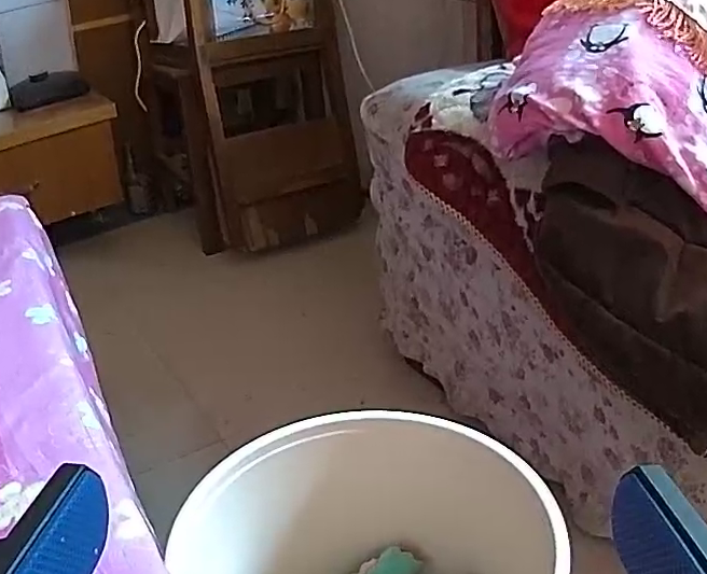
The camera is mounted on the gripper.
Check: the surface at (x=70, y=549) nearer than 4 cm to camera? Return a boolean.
false
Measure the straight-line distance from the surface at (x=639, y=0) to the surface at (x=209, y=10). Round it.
106 cm
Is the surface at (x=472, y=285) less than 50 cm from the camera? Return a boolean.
false
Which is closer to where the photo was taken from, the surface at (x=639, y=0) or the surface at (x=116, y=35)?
the surface at (x=639, y=0)
